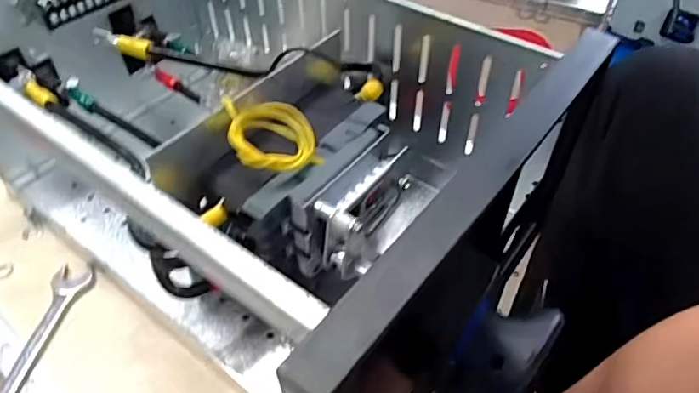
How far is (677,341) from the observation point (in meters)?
0.408

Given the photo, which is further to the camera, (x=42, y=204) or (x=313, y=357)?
(x=42, y=204)

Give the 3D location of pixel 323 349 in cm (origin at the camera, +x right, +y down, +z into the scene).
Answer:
(-0.9, 5.5, 18.9)

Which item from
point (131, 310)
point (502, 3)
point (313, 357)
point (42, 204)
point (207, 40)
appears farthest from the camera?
point (502, 3)

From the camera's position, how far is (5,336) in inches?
15.36

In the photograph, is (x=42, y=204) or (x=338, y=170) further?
(x=42, y=204)

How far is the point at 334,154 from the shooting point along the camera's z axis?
34.7 centimetres

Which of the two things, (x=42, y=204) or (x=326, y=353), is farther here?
(x=42, y=204)

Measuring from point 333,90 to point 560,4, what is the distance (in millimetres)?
498

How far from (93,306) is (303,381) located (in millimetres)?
294

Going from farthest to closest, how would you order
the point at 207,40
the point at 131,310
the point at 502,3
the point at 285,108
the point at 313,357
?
the point at 502,3, the point at 207,40, the point at 131,310, the point at 285,108, the point at 313,357

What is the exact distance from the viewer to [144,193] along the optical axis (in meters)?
0.252

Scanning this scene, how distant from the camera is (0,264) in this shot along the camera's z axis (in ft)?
1.440

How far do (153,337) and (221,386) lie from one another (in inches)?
2.65

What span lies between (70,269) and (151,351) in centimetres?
11.1

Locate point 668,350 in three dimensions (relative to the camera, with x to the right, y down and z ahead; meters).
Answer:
(0.251, 0.121, 0.411)

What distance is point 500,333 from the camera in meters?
0.285

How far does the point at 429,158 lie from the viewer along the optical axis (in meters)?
0.466

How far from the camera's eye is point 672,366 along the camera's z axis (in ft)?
1.336

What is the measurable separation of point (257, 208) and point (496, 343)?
0.156 meters

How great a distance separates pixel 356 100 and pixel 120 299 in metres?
0.239

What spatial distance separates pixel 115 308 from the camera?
406mm

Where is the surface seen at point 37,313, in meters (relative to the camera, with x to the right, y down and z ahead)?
(-0.240, 0.090, 0.402)
